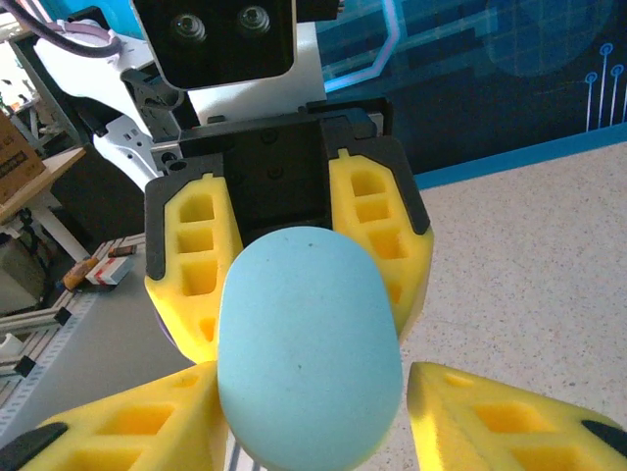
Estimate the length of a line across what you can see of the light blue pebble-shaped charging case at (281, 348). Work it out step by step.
Real size ≈ 3.8 cm
Edges: (218, 348), (399, 348)
Size in the image = 399 − 218 = 181 px
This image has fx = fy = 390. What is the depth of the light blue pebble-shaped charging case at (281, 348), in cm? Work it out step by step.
Distance = focal length × real size / size in the image = 390 × 3.8 / 181 = 8.2 cm
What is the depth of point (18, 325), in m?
0.785
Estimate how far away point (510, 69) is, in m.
0.632
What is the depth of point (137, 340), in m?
0.655
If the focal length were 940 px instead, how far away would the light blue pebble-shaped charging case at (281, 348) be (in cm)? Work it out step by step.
Distance = focal length × real size / size in the image = 940 × 3.8 / 181 = 19.7 cm
